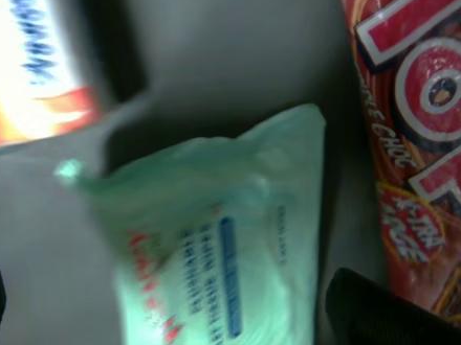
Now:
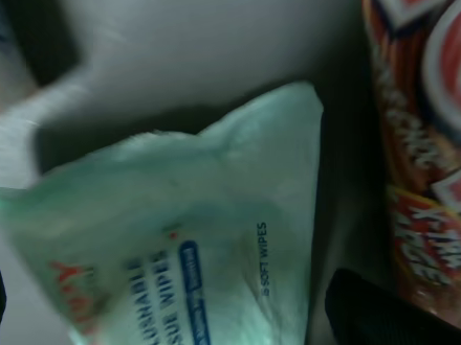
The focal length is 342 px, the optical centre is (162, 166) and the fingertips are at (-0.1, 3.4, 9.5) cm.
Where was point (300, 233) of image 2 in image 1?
[309, 216]
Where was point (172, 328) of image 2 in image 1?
[212, 289]
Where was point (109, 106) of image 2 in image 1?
[163, 119]
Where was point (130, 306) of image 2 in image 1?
[182, 267]
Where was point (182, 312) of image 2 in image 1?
[220, 275]
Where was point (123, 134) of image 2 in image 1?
[179, 138]
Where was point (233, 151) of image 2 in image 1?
[261, 151]
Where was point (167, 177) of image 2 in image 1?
[213, 169]
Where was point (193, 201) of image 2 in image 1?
[232, 187]
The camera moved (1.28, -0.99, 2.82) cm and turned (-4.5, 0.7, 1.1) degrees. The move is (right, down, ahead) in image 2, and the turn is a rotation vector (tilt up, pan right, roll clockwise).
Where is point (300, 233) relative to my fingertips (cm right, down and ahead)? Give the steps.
In image 1: (309, 216)
Lens distortion: small
Without the rotation = (309, 216) rotated by (4.5, -0.7, -1.1) degrees = (304, 186)
Shift in y = 186 − 233 = -47 px
Pixels from centre = 186 − 166 = 20 px
Depth = (focal length × move down − pixels from centre × move ahead) / shift = (342 × (-0.99) − 20 × 2.82) / (-47) = (-338.58 − 56.4) / (-47) = -394.98 / (-47) = 8.4 cm
Right of the camera = (x − centre x) × depth / focal length = (300 − 162) × 8.4 / 342 = 3.4 cm
Down from the camera = (y − centre y) × depth / focal length = (233 − 166) × 8.4 / 342 = 1.6 cm
Offset = (right, down, depth) − fingertips = (3.4, 1.6, 8.4) − (-0.1, 3.4, 9.5) = (3.5, -1.8, -1.1) cm
Between the fingers? no
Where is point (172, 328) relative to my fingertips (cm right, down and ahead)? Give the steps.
In image 1: (212, 289)
Lens distortion: small
Without the rotation = (212, 289) rotated by (4.5, -0.7, -1.1) degrees = (209, 258)
Shift in y = 258 − 328 = -70 px
Pixels from centre = 258 − 166 = 92 px
Depth = (focal length × move down − pixels from centre × move ahead) / shift = (342 × (-0.99) − 92 × 2.82) / (-70) = (-338.58 − 259.44) / (-70) = -598.02 / (-70) = 8.5 cm
Right of the camera = (x − centre x) × depth / focal length = (172 − 162) × 8.5 / 342 = 0.2 cm
Down from the camera = (y − centre y) × depth / focal length = (328 − 166) × 8.5 / 342 = 4.0 cm
Offset = (right, down, depth) − fingertips = (0.2, 4.0, 8.5) − (-0.1, 3.4, 9.5) = (0.3, 0.6, -1.0) cm
Between the fingers? yes
